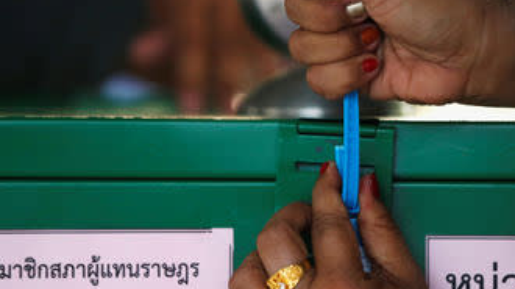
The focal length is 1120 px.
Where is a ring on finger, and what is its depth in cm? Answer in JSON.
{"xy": [286, 278], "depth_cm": 53.6}
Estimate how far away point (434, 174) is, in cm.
56.8
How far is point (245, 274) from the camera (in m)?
0.545
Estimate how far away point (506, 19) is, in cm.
61.8
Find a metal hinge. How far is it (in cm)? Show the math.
Location: (320, 150)
Endpoints: (278, 163), (394, 149)
Apparent size = sqrt((394 - 278)**2 + (163 - 149)**2) = 117 px
Real size ~ 5.9 cm
Distance = focal length * real size / apparent size = 1120 * 5.9 / 117 = 56.5 cm
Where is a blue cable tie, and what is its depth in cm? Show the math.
Location: (351, 167)
Endpoints: (347, 94), (365, 272)
Apparent size = sqrt((365 - 347)**2 + (272 - 94)**2) = 179 px
Real size ~ 8.9 cm
Distance = focal length * real size / apparent size = 1120 * 8.9 / 179 = 55.7 cm
